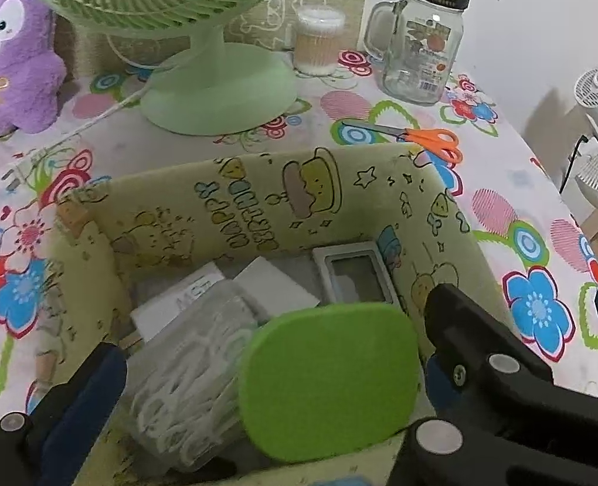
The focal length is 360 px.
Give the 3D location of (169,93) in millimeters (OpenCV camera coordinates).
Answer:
(-131, -154, 330)

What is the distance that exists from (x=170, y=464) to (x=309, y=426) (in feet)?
0.226

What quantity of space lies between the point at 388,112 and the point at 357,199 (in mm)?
209

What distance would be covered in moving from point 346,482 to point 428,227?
0.430 feet

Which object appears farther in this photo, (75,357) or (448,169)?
(448,169)

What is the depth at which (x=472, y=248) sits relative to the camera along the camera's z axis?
154 millimetres

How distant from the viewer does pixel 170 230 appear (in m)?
0.188

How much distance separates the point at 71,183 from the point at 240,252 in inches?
7.59

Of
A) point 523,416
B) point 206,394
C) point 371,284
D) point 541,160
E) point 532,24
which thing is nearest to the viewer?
point 523,416

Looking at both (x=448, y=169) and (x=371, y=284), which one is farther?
(x=448, y=169)

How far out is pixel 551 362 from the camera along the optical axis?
22.0cm

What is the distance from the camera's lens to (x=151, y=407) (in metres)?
0.142

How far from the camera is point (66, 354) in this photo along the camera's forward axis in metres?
0.120

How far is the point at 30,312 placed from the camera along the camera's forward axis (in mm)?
210

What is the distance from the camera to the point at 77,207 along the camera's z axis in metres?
0.152

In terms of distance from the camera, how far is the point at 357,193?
0.662ft

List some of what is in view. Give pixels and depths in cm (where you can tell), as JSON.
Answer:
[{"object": "flat green rounded case", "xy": [328, 379], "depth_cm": 14.7}, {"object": "cartoon-print fabric box", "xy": [269, 197], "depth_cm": 18.9}, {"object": "purple plush", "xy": [12, 50], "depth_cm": 24.4}, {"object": "swab tub", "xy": [319, 38], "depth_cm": 35.7}, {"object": "white remote", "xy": [354, 267], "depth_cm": 22.3}, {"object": "glass jar mug", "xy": [427, 50]}]

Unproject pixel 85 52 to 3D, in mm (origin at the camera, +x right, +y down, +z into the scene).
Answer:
(-272, -250, 359)
